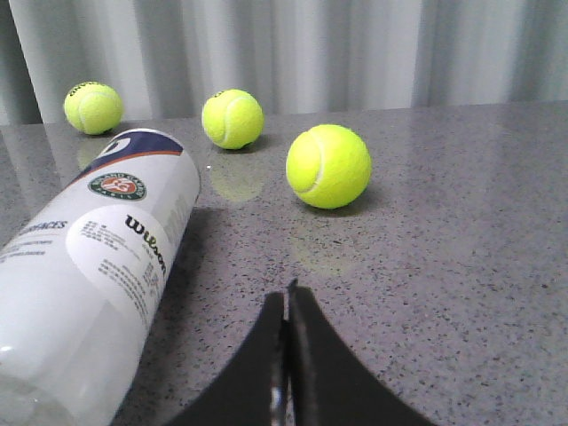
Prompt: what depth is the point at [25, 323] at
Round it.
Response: Maybe 14cm.

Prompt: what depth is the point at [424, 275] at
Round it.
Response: Maybe 27cm.

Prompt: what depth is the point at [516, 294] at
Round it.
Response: Maybe 25cm.

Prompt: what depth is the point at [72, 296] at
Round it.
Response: Maybe 16cm.

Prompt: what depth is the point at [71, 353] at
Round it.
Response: Maybe 15cm.

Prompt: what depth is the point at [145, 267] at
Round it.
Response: Maybe 20cm.

